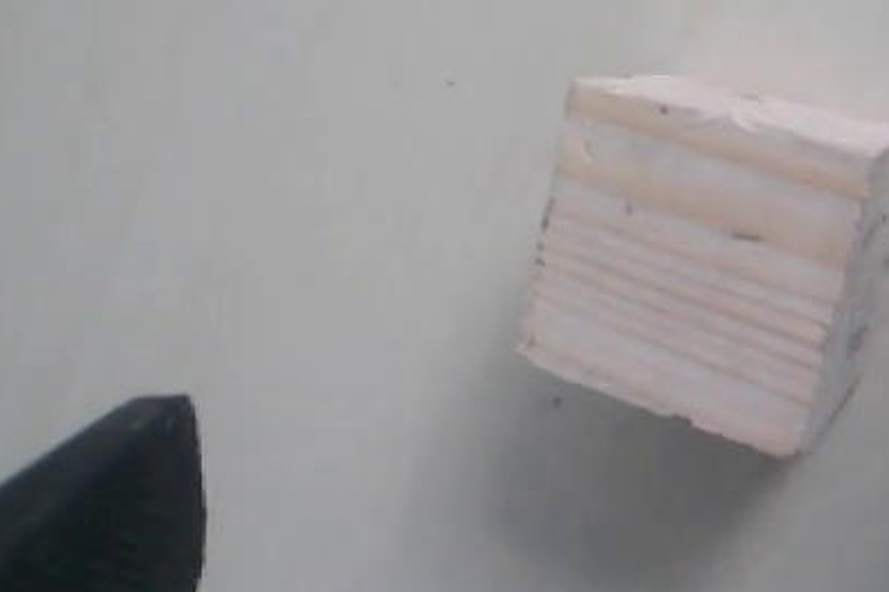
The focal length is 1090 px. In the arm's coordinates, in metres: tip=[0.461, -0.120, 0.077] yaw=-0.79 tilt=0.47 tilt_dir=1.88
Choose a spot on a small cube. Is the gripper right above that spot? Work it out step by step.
Small cube: at (721, 225)
Where the gripper would land: (724, 358)
Offset right in the picture ~ -0.001 m
Offset up in the picture ~ 0.021 m
Picture right, in the arm's axes = (cos(yaw), sin(yaw)) = (cos(-0.79), sin(-0.79)) = (0.704, -0.710)
Picture up, in the arm's axes = (-sin(yaw), cos(yaw)) = (0.710, 0.704)
Move = offset right * picture right + offset up * picture up = -0.001 * (0.704, -0.710) + 0.021 * (0.710, 0.704) = (0.014, 0.015) m
Goal = tip + move = (0.461, -0.120) + (0.014, 0.015) = (0.475, -0.105) m
Length of the move = sqrt(0.014**2 + 0.015**2) = 0.021 m
Lined up (within 0.02 m)? 0.021 >= 0.02, so no
